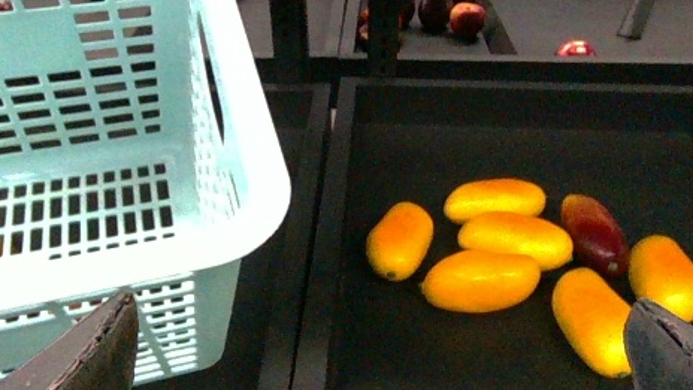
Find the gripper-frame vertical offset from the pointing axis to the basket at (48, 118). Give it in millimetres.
down 115 mm
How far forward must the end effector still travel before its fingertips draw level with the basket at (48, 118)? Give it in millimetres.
~341 mm
